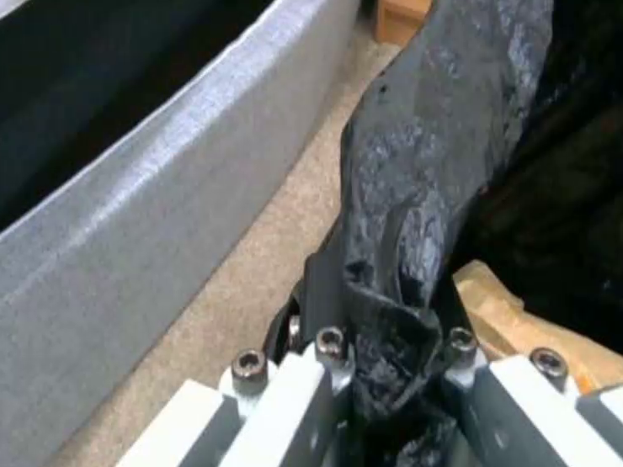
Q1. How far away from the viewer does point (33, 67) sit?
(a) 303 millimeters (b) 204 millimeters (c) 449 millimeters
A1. (a) 303 millimeters

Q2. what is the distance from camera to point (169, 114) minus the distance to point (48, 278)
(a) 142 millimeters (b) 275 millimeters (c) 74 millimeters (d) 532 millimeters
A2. (c) 74 millimeters

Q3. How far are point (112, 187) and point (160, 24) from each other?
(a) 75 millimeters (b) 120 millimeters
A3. (b) 120 millimeters

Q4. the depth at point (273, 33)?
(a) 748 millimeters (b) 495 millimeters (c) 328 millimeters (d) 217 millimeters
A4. (b) 495 millimeters

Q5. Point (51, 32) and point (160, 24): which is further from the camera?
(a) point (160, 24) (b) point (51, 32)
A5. (a) point (160, 24)

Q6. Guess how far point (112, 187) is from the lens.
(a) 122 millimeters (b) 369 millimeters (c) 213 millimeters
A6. (b) 369 millimeters

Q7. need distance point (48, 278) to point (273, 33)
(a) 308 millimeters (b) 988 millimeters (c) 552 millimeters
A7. (a) 308 millimeters

